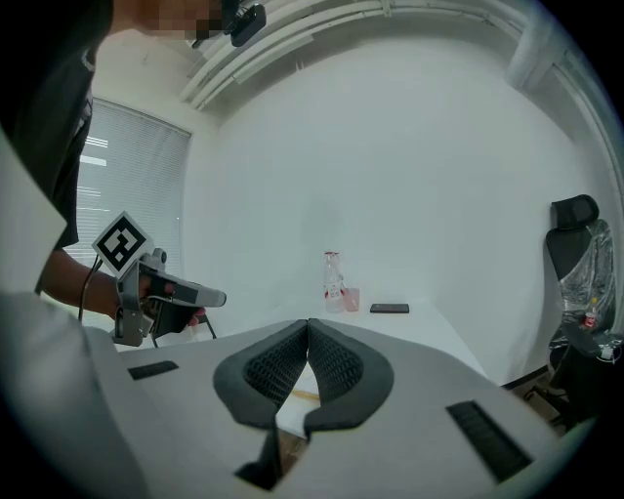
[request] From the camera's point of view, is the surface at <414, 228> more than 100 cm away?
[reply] No.
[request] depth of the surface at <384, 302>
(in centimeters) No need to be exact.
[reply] About 65 cm.
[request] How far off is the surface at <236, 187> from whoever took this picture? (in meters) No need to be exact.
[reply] About 1.02 m.
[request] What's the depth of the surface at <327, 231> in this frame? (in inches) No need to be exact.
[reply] About 29 in.
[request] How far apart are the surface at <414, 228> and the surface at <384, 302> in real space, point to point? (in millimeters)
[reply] About 368 mm.
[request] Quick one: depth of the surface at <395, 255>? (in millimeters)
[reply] About 619 mm.
